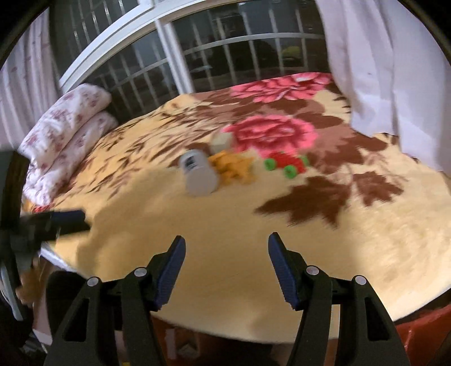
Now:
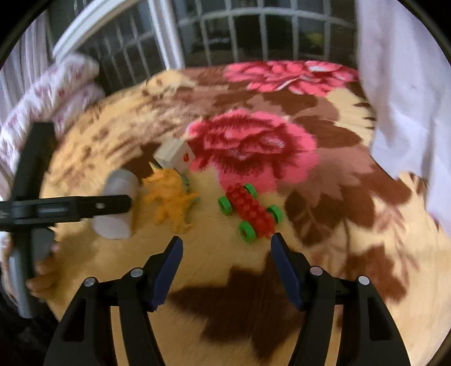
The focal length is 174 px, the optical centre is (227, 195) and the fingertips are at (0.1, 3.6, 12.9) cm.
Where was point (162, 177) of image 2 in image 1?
[224, 154]
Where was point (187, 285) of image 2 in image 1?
[267, 200]
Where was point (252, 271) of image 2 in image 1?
[303, 185]
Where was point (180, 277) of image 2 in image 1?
[260, 198]
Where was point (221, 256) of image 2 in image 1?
[281, 184]
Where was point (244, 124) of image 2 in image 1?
[263, 123]
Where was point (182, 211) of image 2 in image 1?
[247, 169]
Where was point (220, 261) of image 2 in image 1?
[282, 186]
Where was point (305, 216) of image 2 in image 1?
[320, 163]
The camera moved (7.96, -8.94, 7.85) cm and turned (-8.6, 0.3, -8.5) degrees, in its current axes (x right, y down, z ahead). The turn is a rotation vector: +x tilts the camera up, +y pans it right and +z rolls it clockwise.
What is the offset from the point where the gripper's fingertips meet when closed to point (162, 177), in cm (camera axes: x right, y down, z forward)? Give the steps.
Same point in image 1: (224, 154)
Lens distortion: small
Without the rotation = (224, 154) rotated by (8.6, -0.3, 8.5) degrees = (231, 125)
Parallax in x = 231 - 162 = 69 px
Pixels from centre = 231 - 227 = 4 px
Depth = (focal length * move right - pixels from centre * move ahead) / parallax = (174 * 7.96 - 4 * 7.85) / 69 = (1385.04 - 31.4) / 69 = 1353.64 / 69 = 19.6 cm
Right of the camera ≈ -7.7 cm
Down from the camera ≈ -2.2 cm
From the fingertips = (right, down, depth) - fingertips = (-7.7, -2.2, 19.6) - (0.1, 3.6, 12.9) = (-7.8, -5.8, 6.7) cm
Between the fingers? no
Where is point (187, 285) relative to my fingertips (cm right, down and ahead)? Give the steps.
Same point in image 1: (267, 200)
Lens distortion: too large to triangulate
Estimated depth ≈ 12.4 cm
Right of the camera ≈ -3.2 cm
Down from the camera ≈ 7.2 cm
From the fingertips = (right, down, depth) - fingertips = (-3.2, 7.2, 12.4) - (0.1, 3.6, 12.9) = (-3.3, 3.6, -0.5) cm
Between the fingers? no
